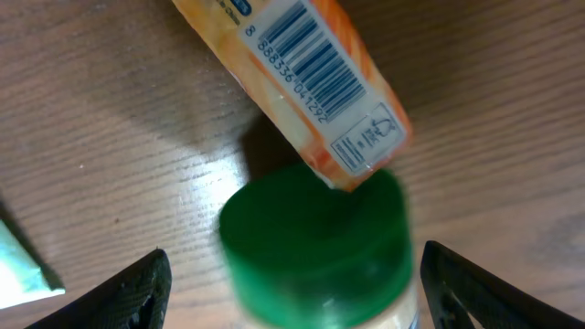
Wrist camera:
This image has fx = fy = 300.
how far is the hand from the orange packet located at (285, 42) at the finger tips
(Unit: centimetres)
6.8 cm.
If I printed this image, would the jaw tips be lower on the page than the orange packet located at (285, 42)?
Yes.
